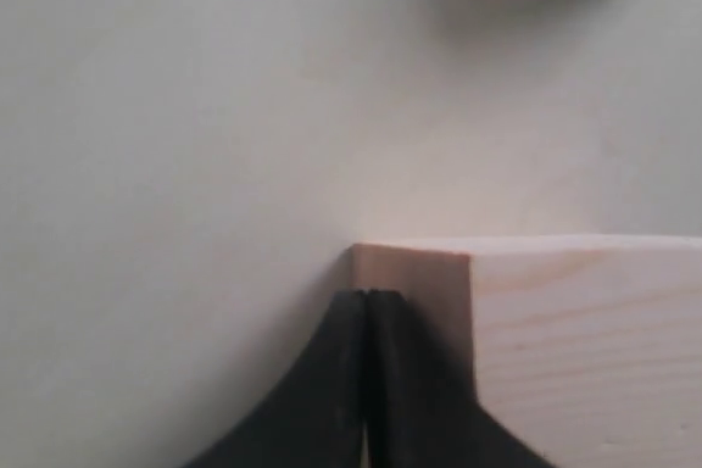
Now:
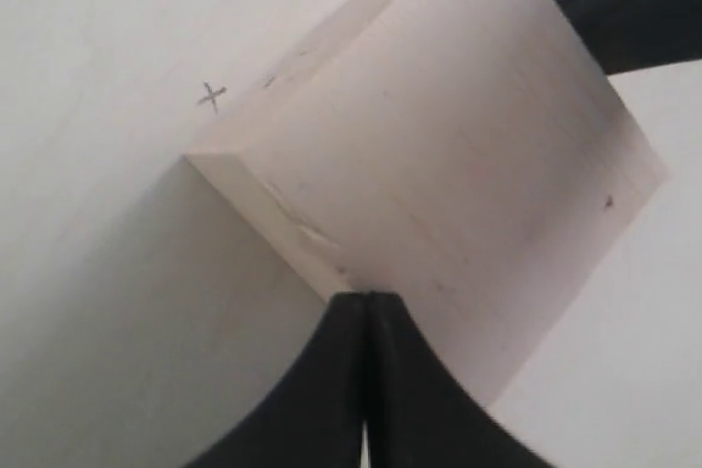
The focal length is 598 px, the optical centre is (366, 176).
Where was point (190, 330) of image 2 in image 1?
out of view
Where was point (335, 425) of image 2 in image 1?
on the gripper
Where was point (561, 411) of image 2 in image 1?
out of view
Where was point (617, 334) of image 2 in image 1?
out of view
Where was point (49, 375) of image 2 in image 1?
out of view
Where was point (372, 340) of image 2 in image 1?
on the gripper
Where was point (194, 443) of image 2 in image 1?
out of view
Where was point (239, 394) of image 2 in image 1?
out of view
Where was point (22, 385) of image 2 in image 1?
out of view
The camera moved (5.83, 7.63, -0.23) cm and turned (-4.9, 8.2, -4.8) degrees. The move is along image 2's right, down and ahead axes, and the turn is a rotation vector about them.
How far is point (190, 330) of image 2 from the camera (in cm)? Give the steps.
Same point in image 1: out of view, so can't triangulate
Estimated depth: about 18.3 cm
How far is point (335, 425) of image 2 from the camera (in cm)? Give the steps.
Same point in image 1: it moves with the camera, so can't triangulate
Estimated depth: about 7.1 cm
